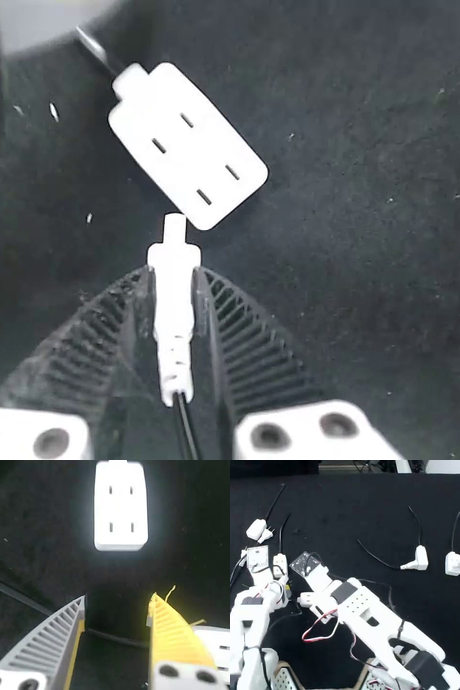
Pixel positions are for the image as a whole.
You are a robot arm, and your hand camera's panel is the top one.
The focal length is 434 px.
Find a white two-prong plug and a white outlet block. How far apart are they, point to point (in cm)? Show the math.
White two-prong plug: pixel (174, 288), depth ≈ 12.8 cm
White outlet block: pixel (188, 144), depth ≈ 13.5 cm
Gap across the image ≈ 4.4 cm
Depth gap = 13.5 − 12.8 = 0.7 cm
Straight-line distance = √(gap across the image² + depth gap²) = √(4.4² + 0.7²) = 4.5 cm
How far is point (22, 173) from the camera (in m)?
0.154
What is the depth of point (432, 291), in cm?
16.1
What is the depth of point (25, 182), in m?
0.155
